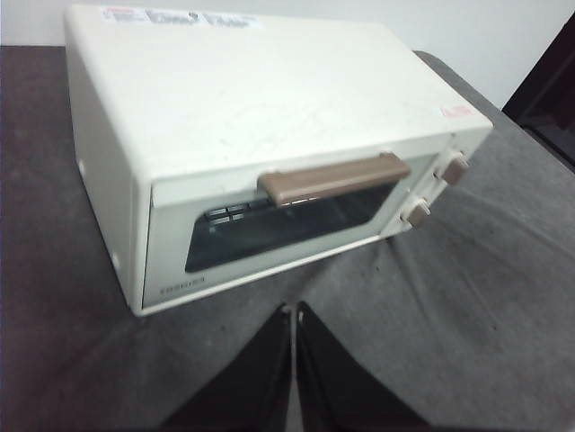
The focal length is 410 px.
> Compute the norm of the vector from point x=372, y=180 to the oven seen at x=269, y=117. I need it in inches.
around 3.7 in
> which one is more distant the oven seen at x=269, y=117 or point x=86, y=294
point x=86, y=294
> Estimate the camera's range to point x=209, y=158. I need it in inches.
around 10.3 in
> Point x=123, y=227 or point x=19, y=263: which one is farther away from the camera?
point x=19, y=263
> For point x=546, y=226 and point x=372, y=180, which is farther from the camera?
point x=546, y=226
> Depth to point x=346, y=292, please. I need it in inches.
around 18.9 in
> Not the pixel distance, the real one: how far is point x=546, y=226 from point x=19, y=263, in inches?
around 30.1 in
